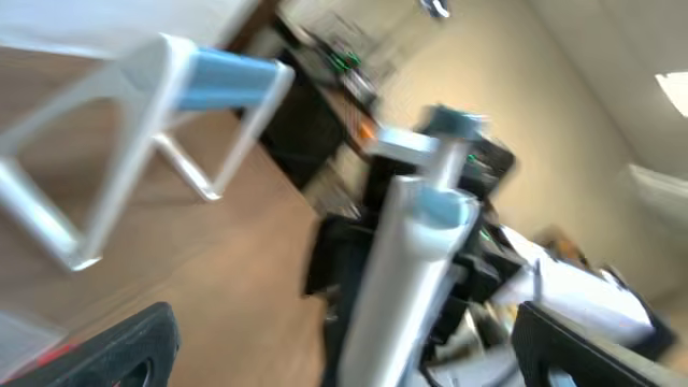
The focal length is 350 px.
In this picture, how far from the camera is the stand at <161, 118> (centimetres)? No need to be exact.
34cm
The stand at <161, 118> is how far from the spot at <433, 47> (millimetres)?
3187mm
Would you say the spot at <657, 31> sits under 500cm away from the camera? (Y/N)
Y
